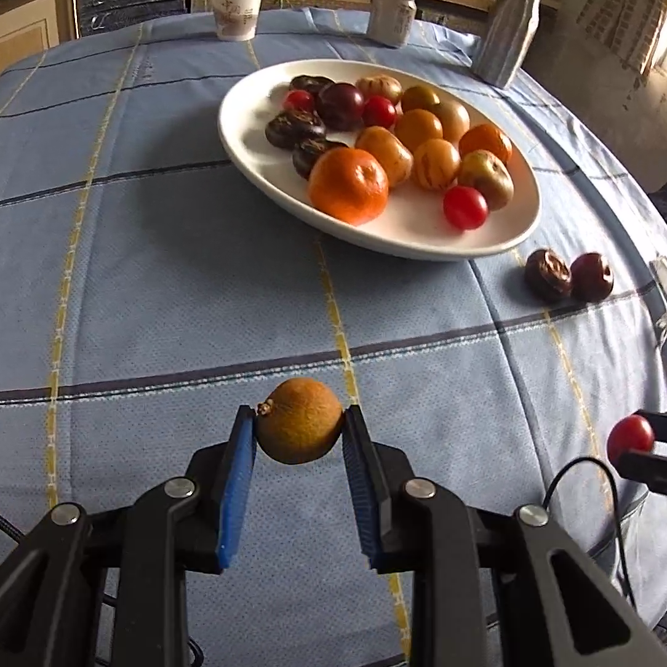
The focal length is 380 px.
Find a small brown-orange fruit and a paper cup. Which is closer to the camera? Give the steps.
Small brown-orange fruit: at (299, 430), depth ≈ 11.0 cm
Paper cup: at (236, 11), depth ≈ 36.1 cm
Comparison: 11.0 < 36.1
Closer: small brown-orange fruit
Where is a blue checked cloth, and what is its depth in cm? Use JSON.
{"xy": [119, 288], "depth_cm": 20.2}
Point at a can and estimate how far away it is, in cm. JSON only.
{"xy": [393, 16], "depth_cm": 39.4}
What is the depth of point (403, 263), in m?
0.232
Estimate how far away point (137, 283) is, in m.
0.205
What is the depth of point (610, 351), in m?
0.220
